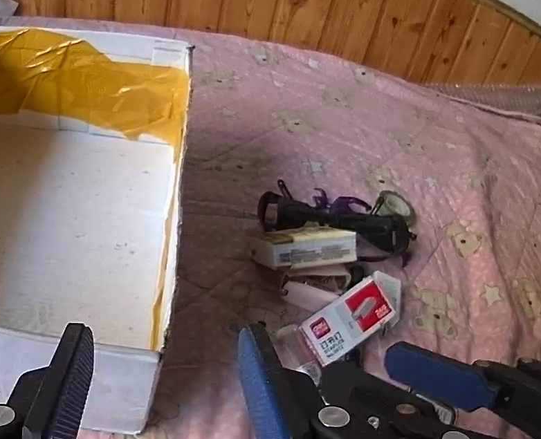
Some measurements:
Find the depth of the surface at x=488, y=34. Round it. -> around 28 in
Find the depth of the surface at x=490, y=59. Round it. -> around 29 in
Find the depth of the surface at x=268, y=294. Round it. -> around 14 in
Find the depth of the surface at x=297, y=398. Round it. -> around 3 in
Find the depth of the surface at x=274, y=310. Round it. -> around 13 in
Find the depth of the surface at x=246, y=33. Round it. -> around 27 in
